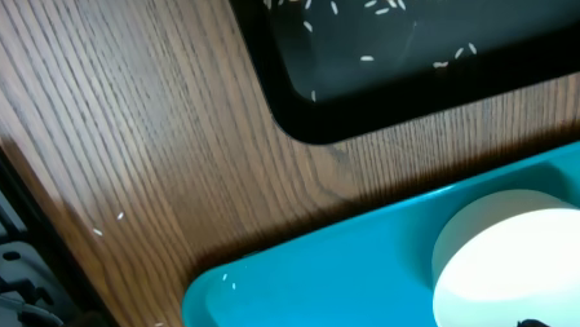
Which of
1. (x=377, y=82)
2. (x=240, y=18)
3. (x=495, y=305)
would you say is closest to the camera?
(x=240, y=18)

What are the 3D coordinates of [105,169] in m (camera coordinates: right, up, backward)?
(-0.116, -0.004, -0.270)

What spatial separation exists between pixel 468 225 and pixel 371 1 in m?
0.144

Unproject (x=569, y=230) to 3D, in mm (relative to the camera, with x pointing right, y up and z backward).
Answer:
(184, -44, -263)

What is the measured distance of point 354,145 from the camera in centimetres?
25.9

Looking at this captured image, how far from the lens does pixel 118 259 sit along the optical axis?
0.987ft

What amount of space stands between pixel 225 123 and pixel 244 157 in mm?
24

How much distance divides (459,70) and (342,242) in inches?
5.27

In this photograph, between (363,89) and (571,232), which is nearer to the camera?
(363,89)

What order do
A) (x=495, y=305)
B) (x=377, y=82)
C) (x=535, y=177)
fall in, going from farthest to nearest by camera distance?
(x=495, y=305) > (x=535, y=177) > (x=377, y=82)

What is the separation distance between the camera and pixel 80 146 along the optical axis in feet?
0.863

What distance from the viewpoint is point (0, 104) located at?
252 millimetres

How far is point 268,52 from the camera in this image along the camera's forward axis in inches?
8.87

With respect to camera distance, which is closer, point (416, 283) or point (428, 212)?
point (428, 212)

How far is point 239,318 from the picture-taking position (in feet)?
1.057

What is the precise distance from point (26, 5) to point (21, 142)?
8.1cm

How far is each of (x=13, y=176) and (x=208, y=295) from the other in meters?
0.149

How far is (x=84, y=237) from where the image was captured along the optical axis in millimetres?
293

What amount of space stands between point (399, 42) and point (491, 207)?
0.115 metres

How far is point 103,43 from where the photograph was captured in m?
0.236

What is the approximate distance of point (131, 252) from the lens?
0.979ft

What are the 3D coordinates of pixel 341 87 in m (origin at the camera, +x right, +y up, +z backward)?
(0.029, 0.043, -0.238)

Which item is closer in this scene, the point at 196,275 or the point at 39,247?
the point at 39,247
